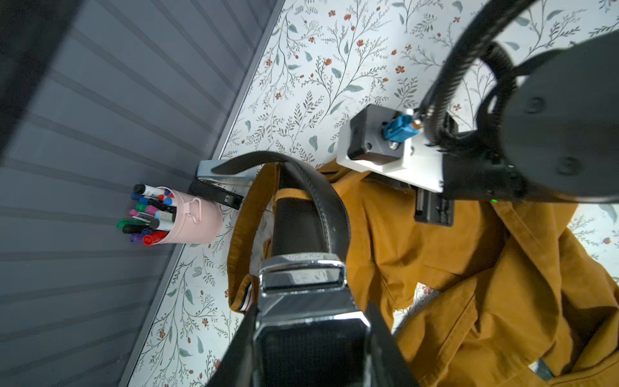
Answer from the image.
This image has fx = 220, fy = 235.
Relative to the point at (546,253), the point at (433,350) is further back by four centimetres.
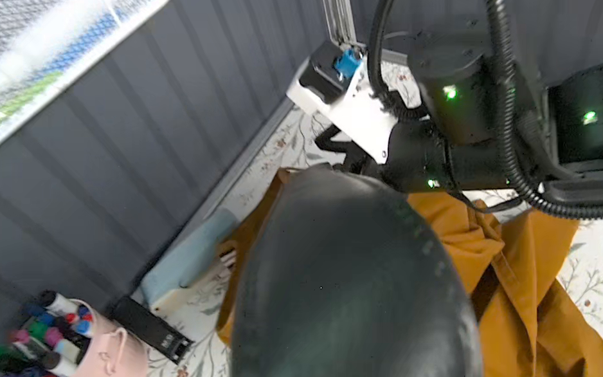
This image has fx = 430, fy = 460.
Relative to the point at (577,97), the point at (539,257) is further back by twenty-two centimetres.
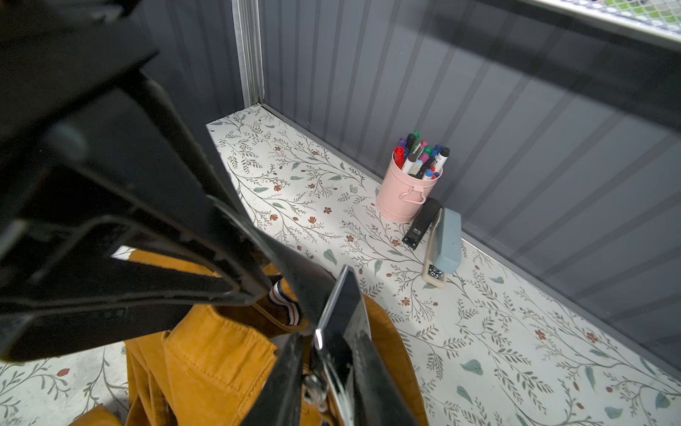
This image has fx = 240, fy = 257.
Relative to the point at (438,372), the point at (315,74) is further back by twenty-four centimetres.
